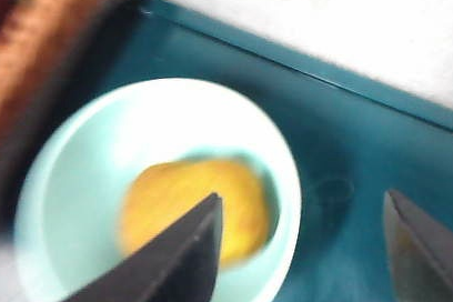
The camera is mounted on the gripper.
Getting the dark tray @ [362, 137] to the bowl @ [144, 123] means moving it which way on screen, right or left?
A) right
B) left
B) left
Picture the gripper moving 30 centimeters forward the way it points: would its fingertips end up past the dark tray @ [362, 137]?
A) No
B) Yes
B) Yes
